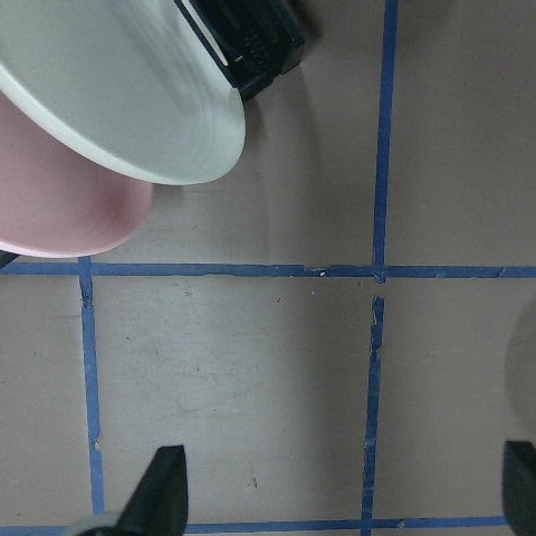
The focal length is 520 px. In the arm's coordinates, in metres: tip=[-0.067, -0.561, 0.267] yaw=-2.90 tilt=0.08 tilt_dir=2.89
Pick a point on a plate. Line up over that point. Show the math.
Plate: pixel (114, 77)
Where the gripper would land: (293, 289)
Gap right in the image ≈ -0.108 m
Gap up in the image ≈ 0.149 m
Image right, in the arm's axes = (cos(yaw), sin(yaw)) = (cos(-2.90), sin(-2.90)) = (-0.971, -0.239)
Image up, in the arm's axes = (-sin(yaw), cos(yaw)) = (0.239, -0.971)
Move = gap right * image right + gap up * image up = -0.108 * (-0.971, -0.239) + 0.149 * (0.239, -0.971) = (0.140, -0.119) m
Target = tip + move = (-0.067, -0.561) + (0.140, -0.119) = (0.073, -0.680) m
Length of the move = sqrt(0.140^2 + (-0.119)^2) = 0.184 m
Already lined up (within 0.02 m)? 0.184 >= 0.02, so no
